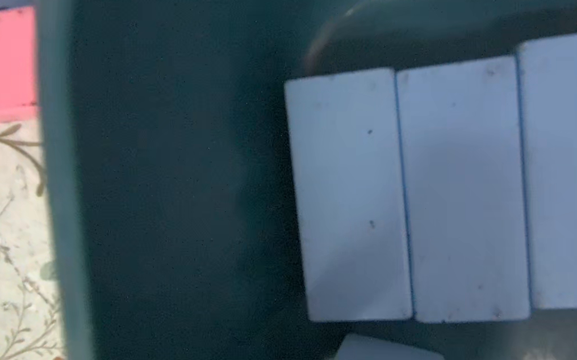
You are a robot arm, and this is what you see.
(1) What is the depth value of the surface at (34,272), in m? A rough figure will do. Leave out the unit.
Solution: 0.16
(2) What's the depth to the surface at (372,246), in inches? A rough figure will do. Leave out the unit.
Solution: 4
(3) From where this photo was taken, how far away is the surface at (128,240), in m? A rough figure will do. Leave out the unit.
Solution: 0.07
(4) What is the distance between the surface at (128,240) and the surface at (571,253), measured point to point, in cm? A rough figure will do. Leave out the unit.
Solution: 9
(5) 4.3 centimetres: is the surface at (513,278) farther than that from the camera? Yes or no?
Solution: Yes.
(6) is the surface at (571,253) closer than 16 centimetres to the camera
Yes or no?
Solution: Yes.
